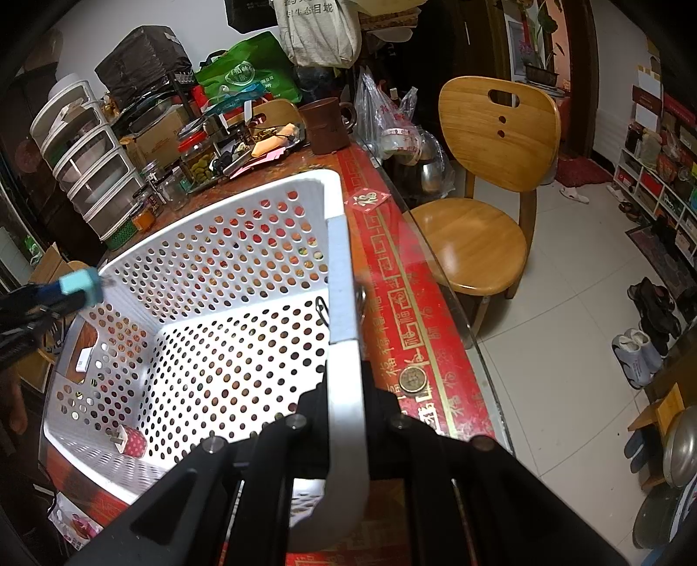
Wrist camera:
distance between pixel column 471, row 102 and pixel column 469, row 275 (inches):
21.4
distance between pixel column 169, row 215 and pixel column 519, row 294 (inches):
53.1
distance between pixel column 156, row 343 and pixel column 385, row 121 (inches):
31.4
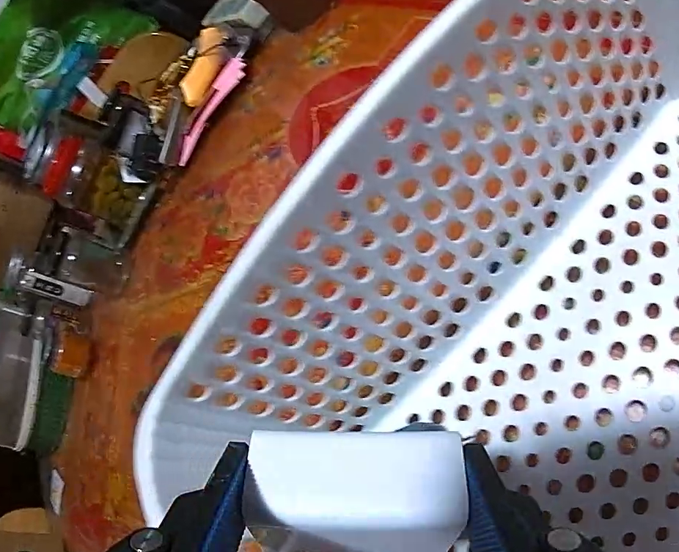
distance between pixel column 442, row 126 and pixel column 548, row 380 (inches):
4.5
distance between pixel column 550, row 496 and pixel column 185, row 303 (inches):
14.3
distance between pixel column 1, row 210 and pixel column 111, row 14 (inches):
19.8
